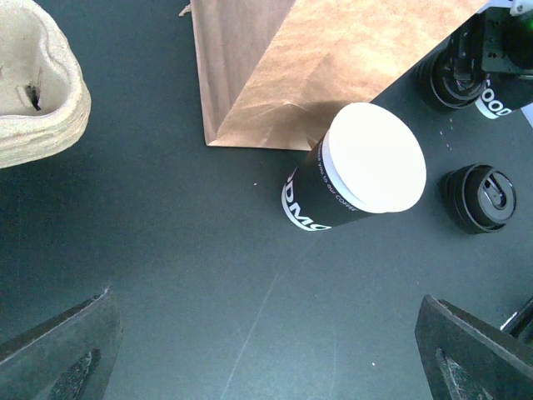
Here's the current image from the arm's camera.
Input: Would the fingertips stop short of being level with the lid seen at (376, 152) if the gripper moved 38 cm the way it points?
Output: No.
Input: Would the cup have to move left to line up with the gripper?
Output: Yes.
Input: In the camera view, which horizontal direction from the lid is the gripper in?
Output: Left.
